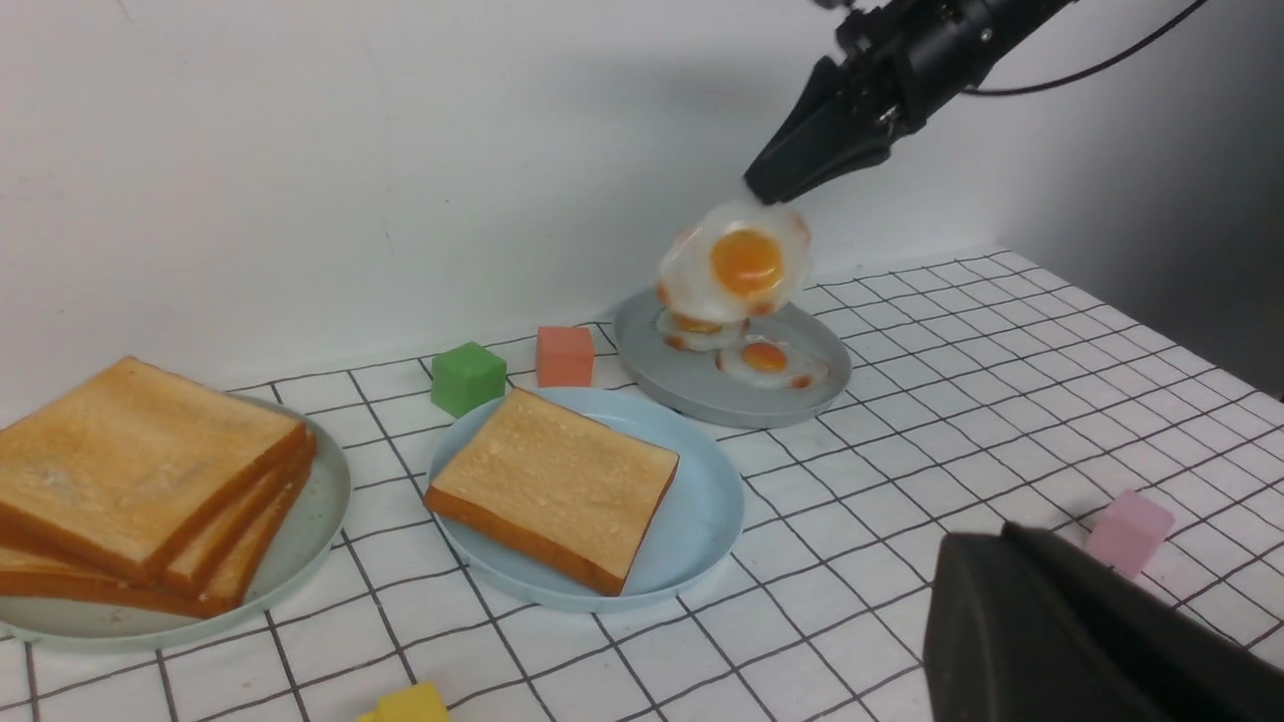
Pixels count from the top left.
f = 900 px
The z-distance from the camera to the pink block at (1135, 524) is 58 cm.
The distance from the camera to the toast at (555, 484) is 51 cm.
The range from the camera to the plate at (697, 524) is 57 cm.
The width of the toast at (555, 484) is 12 cm.
